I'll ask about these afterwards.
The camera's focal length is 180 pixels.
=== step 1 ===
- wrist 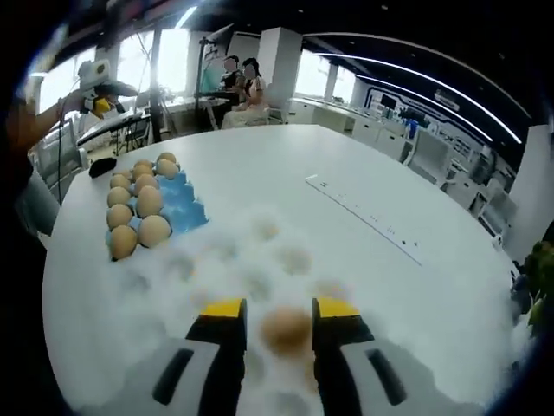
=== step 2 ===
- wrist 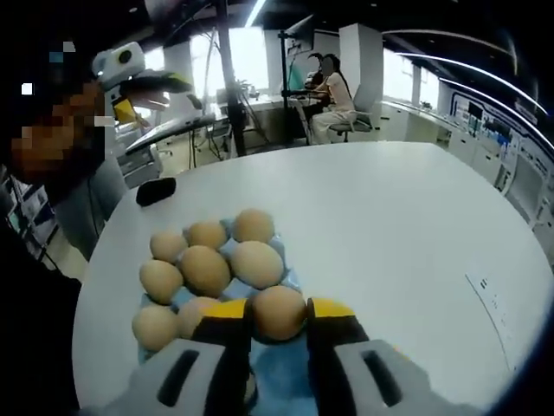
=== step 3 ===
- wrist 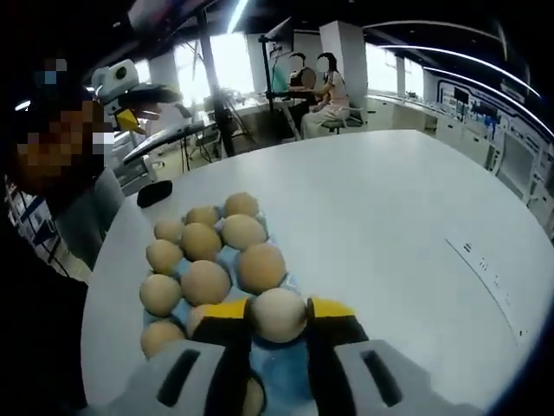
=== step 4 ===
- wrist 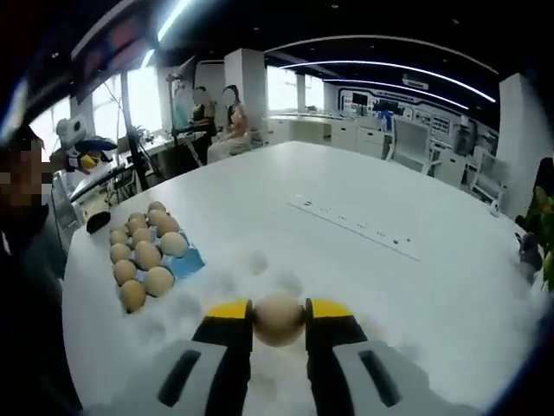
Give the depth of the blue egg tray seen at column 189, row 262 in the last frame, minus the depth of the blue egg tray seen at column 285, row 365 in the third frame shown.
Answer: 13.6 cm
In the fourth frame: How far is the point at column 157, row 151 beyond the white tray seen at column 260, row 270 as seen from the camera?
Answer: 137.4 cm
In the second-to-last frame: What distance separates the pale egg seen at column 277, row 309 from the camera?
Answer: 9.8 cm
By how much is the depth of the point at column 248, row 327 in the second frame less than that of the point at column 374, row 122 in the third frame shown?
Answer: 241.8 cm
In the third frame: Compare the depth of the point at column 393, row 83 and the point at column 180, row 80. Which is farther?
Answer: The point at column 393, row 83
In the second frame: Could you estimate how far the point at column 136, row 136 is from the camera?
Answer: 185.0 cm
